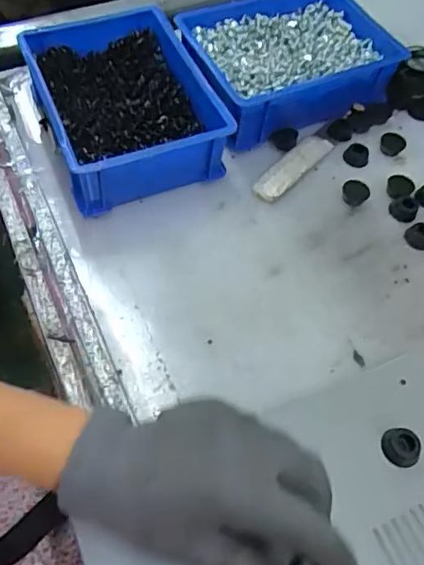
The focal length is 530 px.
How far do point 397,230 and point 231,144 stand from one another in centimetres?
17.6

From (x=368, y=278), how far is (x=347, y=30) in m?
0.295

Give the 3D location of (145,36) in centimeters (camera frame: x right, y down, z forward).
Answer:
(-7.0, -25.8, 54.1)

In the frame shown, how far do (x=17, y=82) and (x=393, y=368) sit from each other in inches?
18.04

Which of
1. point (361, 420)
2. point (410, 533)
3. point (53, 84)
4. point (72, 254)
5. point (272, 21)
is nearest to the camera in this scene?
point (410, 533)

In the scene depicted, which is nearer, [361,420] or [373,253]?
[361,420]

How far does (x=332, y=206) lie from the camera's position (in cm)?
50.1

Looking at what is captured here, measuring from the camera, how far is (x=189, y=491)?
27.0 centimetres

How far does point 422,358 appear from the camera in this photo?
418 mm

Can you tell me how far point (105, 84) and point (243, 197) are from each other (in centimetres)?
18.5

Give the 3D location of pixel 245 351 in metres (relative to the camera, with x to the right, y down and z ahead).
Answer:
(0.025, 0.053, 0.418)

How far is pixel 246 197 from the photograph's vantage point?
1.631 ft

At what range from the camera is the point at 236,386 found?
1.322 ft

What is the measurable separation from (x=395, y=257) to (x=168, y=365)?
223 mm

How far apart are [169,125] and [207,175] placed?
60 millimetres

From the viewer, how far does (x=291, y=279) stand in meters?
0.458

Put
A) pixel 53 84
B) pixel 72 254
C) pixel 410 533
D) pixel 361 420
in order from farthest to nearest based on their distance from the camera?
pixel 53 84 > pixel 72 254 > pixel 361 420 > pixel 410 533

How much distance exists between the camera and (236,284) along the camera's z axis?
0.447 metres

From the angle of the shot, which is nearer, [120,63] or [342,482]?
[342,482]

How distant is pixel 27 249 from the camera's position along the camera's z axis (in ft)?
1.466

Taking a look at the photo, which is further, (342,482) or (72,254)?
(72,254)

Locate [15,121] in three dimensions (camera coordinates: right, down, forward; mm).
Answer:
(-200, -164, 525)

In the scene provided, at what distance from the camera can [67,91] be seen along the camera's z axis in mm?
503
